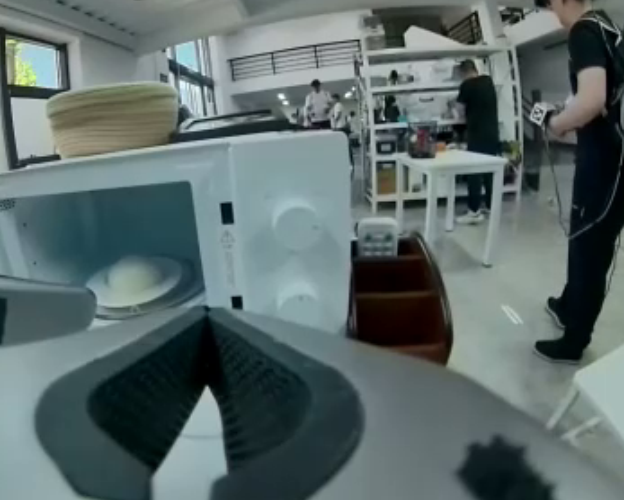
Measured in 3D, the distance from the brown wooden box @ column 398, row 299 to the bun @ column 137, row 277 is 1 foot.
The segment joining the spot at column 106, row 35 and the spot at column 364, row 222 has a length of 13 feet.
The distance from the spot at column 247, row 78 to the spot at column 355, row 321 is 14 feet.
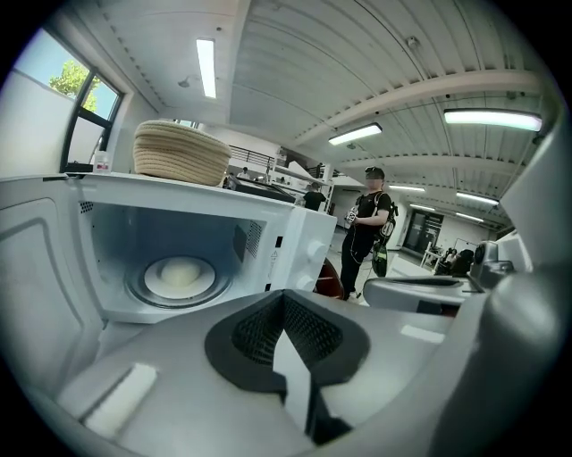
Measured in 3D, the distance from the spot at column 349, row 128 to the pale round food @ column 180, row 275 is 11 feet.
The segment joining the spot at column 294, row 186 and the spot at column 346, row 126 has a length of 6 feet.
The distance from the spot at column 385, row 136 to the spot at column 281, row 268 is 11 feet.
